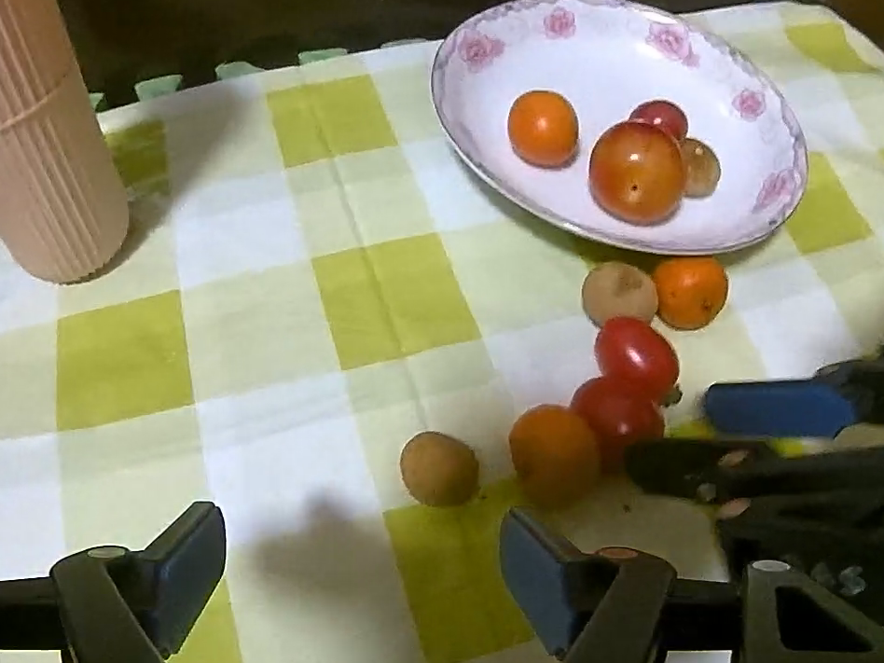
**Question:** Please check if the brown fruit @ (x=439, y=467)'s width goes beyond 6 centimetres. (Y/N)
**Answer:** N

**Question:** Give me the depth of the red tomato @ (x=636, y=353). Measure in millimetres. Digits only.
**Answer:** 240

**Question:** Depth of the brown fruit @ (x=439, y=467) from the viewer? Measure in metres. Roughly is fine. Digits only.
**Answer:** 0.22

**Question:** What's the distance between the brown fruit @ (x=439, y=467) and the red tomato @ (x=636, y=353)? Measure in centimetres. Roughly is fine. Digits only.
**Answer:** 8

